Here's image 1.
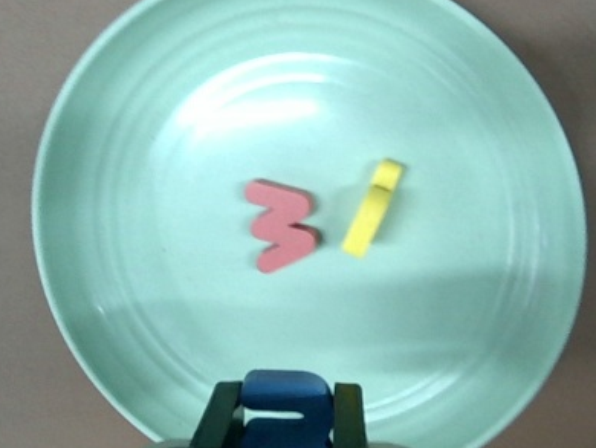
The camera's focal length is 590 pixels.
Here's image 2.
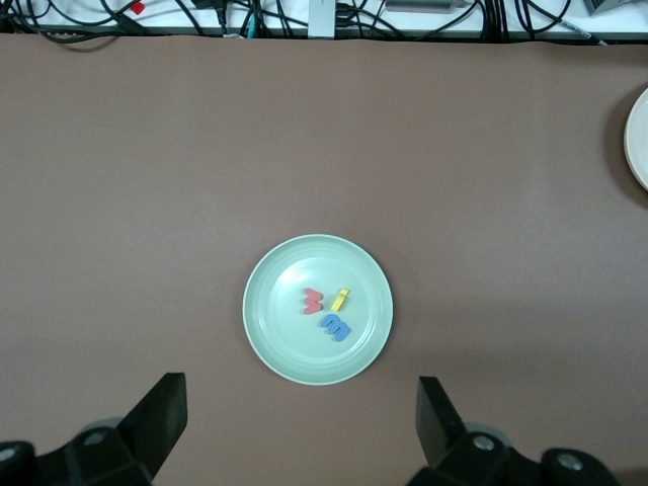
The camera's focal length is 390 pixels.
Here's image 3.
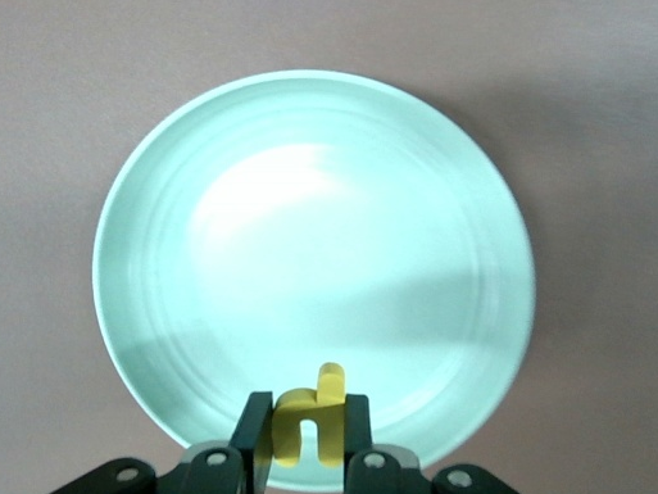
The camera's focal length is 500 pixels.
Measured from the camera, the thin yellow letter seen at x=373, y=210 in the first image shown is 21.2 cm away.
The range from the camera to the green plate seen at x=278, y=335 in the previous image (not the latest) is 53.8 cm.
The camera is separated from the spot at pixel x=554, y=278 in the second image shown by 54.2 cm.
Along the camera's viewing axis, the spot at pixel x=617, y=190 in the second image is 54.9 cm out.
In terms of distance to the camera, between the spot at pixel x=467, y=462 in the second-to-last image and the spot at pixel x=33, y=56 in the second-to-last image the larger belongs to the spot at pixel x=33, y=56 in the second-to-last image.
